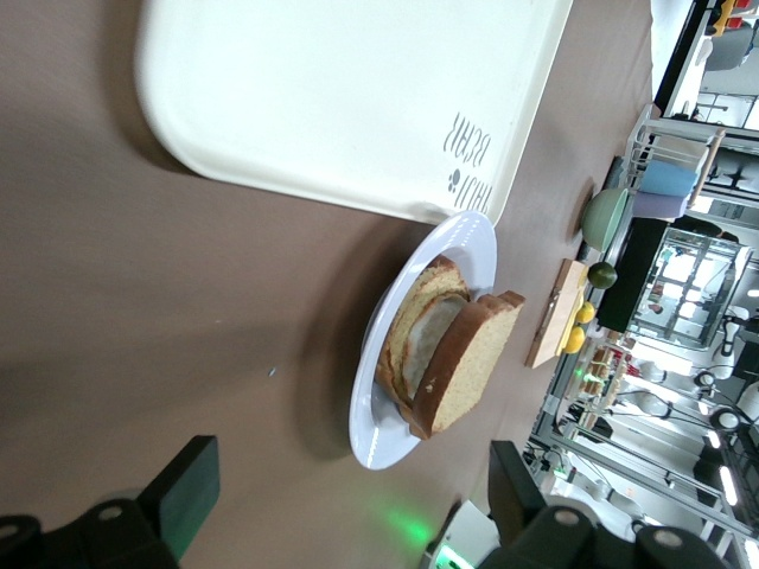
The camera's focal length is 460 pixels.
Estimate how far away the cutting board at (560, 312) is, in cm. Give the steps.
Physical span ~ 23.6 cm
Edges: (541, 364), (579, 263)
Span in the image = sqrt((579 - 541)**2 + (364 - 263)**2) = 108 px
Depth = focal length * physical span / span in the image = 460 * 23.6 / 108 = 100.5 cm
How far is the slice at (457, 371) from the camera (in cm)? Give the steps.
Physical span ~ 11.1 cm
Edges: (428, 436), (493, 297)
Span in the image = sqrt((493 - 428)**2 + (436 - 297)**2) = 153 px
Depth = focal length * physical span / span in the image = 460 * 11.1 / 153 = 33.4 cm
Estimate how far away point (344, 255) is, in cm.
28.3
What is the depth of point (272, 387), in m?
0.267
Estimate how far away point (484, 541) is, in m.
0.807
